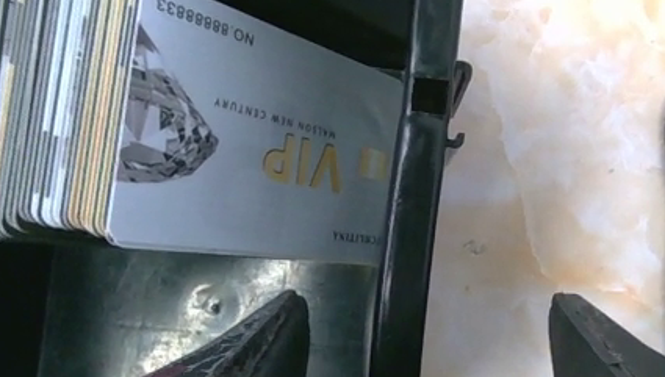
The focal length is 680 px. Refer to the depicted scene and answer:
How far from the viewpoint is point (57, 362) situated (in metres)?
0.21

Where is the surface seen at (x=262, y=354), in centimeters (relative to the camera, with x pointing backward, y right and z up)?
(-11.5, -1.1, -2.8)

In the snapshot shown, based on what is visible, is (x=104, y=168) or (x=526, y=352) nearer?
(x=104, y=168)

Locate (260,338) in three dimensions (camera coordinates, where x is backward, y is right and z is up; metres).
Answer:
(-0.117, -0.012, -0.025)

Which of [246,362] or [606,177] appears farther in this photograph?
[606,177]

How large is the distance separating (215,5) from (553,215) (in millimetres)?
117

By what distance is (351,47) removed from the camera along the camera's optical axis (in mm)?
183

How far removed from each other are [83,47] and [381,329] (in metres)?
0.08

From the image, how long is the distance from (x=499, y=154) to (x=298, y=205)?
71 millimetres

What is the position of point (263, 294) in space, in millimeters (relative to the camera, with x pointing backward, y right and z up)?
(-212, -20, -33)

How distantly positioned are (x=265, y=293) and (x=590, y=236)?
0.10 meters

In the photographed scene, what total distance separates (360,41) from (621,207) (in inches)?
3.85

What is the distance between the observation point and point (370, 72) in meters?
0.19

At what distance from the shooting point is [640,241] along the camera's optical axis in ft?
0.66

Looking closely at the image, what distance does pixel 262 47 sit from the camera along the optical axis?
0.542 ft

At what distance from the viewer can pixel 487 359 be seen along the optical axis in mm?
204

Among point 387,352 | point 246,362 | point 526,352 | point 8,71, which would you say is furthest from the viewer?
point 526,352

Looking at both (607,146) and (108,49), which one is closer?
(108,49)

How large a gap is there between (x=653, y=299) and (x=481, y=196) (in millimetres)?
64

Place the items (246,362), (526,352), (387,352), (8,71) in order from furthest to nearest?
(526,352) → (8,71) → (387,352) → (246,362)

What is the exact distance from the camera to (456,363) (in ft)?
0.67

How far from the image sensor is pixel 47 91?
15.0 centimetres

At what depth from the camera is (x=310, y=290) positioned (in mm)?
211
